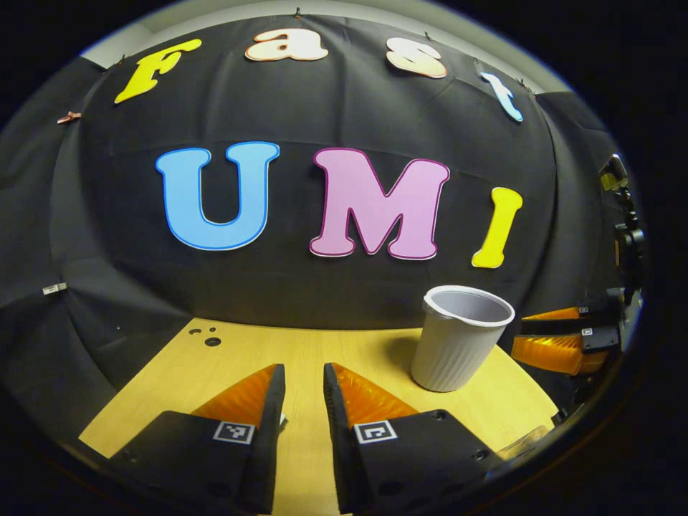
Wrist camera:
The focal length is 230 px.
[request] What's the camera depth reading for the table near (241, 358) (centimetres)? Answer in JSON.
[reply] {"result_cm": 50.6}
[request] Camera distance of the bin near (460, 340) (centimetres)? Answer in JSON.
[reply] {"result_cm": 38.4}
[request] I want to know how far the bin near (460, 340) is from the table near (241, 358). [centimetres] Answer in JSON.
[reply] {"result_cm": 52.6}
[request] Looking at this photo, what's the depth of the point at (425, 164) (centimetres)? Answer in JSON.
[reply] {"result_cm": 48.8}
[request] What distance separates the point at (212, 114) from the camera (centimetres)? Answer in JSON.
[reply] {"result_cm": 38.9}
